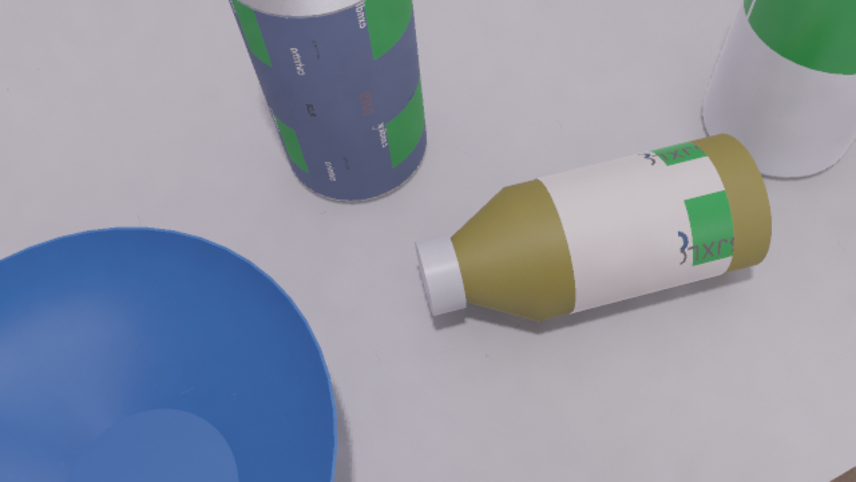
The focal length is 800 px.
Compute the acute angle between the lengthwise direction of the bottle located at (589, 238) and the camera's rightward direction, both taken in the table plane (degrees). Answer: 14
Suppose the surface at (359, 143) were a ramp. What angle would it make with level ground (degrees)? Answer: 90
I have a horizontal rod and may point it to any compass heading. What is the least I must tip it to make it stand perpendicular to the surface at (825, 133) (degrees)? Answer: 0
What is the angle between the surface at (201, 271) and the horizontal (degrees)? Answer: 65
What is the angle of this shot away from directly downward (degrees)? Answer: 29
